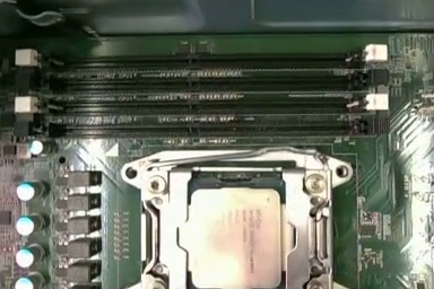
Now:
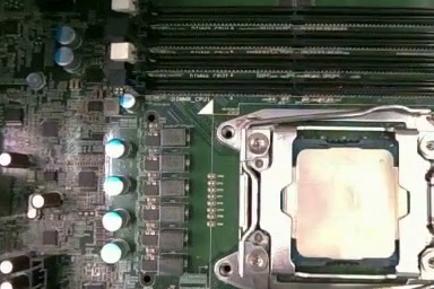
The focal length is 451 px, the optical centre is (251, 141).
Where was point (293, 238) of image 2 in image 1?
[188, 271]
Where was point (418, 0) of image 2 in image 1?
[308, 45]
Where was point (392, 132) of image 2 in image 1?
[280, 172]
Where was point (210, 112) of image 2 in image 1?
[115, 154]
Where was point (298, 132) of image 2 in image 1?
[194, 173]
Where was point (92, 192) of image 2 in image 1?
[9, 229]
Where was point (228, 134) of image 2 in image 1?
[132, 175]
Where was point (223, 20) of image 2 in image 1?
[125, 68]
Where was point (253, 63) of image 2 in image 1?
[154, 109]
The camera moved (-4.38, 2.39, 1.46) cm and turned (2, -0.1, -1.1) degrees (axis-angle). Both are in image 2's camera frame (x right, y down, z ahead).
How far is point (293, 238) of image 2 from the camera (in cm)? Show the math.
Match in image 1: (188, 271)
Lens distortion: small
With the camera's turn undone = (188, 271) rotated by (-2, 0.1, 1.1) degrees = (185, 287)
Parallax in x = 185 - 293 = -108 px
Pixels from centre = 185 - 251 = -66 px
Depth = (focal length * move right - pixels from centre * move ahead) / parallax = (451 * (-4.38) - (-66) * 1.46) / (-108) = (-1975.38 - (-96.36)) / (-108) = -1879.02 / (-108) = 17.4 cm
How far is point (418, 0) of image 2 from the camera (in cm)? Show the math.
Match in image 1: (308, 45)
Lens distortion: small
With the camera's turn undone = (308, 45) rotated by (-2, 0.1, 1.1) degrees = (310, 62)
Parallax in x = 310 - 418 = -108 px
Pixels from centre = 310 - 251 = 59 px
Depth = (focal length * move right - pixels from centre * move ahead) / parallax = (451 * (-4.38) - 59 * 1.46) / (-108) = (-1975.38 - 86.14) / (-108) = -2061.52 / (-108) = 19.1 cm
